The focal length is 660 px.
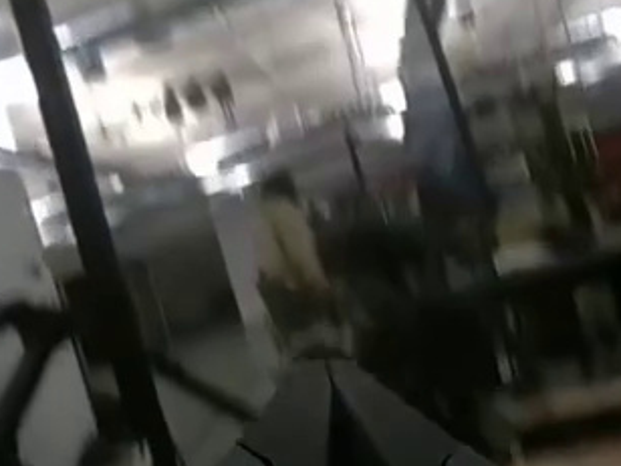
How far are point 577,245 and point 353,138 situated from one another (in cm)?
365.1

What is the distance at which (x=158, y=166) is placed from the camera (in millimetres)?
4914

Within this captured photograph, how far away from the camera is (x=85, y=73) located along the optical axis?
4.437 m

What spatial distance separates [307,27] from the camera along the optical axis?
491.0 centimetres

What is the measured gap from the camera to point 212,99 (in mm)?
4968

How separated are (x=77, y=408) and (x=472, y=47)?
3.817 m

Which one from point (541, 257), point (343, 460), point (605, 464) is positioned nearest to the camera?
point (343, 460)

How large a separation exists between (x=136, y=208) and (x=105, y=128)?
0.662m

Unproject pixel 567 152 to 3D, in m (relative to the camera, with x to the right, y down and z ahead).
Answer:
(0.638, -0.199, 1.697)

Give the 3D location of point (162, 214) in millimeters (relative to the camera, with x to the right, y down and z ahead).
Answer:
(-1122, -134, 4877)

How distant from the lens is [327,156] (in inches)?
195.07

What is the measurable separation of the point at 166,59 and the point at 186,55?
14.4 centimetres

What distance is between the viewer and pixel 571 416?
2.545ft

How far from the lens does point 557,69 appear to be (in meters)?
4.797

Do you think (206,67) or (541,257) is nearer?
(541,257)

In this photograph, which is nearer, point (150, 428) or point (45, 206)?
point (150, 428)

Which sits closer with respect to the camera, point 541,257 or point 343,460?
point 343,460

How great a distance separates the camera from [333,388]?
0.093 meters

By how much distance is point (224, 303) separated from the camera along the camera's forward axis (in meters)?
4.915

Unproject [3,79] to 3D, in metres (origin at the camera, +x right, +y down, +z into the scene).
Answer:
(-2.052, -1.021, 4.268)

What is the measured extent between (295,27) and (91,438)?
3.311 metres

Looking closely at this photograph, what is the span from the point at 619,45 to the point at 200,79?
2967mm

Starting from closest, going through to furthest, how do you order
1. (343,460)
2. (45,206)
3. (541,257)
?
(343,460), (541,257), (45,206)
